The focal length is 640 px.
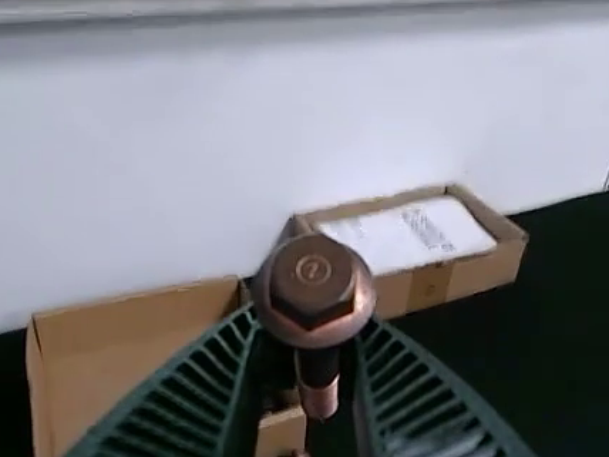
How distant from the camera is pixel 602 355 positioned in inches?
19.96

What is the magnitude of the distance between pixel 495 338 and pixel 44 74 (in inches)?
15.26

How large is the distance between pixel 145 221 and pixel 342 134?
0.583 ft

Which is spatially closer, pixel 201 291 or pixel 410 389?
pixel 410 389

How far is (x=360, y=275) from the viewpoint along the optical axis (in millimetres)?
110

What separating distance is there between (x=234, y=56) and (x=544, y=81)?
1.055ft

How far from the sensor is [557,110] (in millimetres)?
648

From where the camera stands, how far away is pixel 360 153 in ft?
1.880

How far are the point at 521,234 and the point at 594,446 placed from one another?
19.7 cm

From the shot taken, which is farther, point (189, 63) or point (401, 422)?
point (189, 63)

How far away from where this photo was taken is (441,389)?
0.324 feet

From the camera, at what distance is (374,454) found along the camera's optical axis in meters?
0.089

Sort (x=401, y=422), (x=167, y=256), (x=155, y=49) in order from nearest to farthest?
(x=401, y=422), (x=155, y=49), (x=167, y=256)

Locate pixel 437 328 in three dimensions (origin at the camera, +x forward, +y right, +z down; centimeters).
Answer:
(53.0, 11.1, 8.3)

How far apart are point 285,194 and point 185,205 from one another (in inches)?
3.40

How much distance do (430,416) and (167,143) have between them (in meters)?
0.429

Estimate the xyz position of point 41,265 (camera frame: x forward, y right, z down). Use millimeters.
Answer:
(507, -197, 28)

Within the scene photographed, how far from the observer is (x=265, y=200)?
557 millimetres

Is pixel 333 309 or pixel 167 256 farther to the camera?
pixel 167 256

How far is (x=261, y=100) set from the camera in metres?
0.508

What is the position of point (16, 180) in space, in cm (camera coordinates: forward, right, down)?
(46.6, -19.8, -3.4)

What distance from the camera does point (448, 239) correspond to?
0.574 meters

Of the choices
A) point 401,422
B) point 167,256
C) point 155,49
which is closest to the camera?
point 401,422
